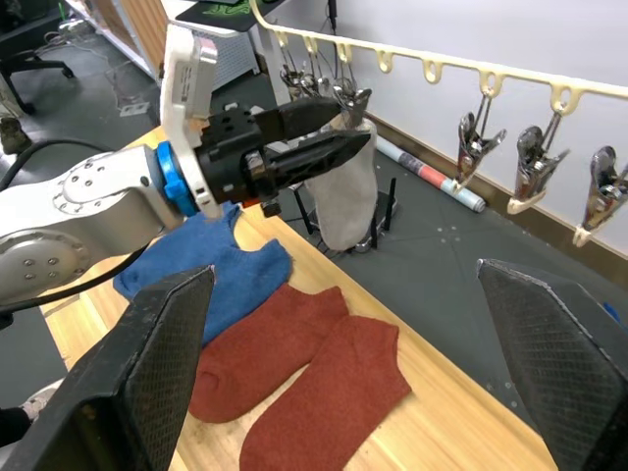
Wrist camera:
Input: Find the distance between the point at (349, 366) and the camera. Tell me briefly.
Output: 36.8 cm.
Input: What's the z-distance of the point at (357, 381) from the camera? Tell me briefly.
Output: 36.0 cm.
Input: Could you tell me how far apart the point at (96, 226) and the point at (94, 183) really are? Answer in a sentence.
Output: My estimate is 2.6 cm.
Input: How distant is the point at (251, 417) from the point at (349, 366)? Tell me briefly.
Output: Roughly 10.3 cm.
Input: Is the point at (96, 226) less than 41 cm away from where the picture was taken? Yes or no?
Output: Yes
Input: How far away does the point at (200, 432) sit from the point where this was shot? Answer in a sentence.
Output: I'd say 35.0 cm.
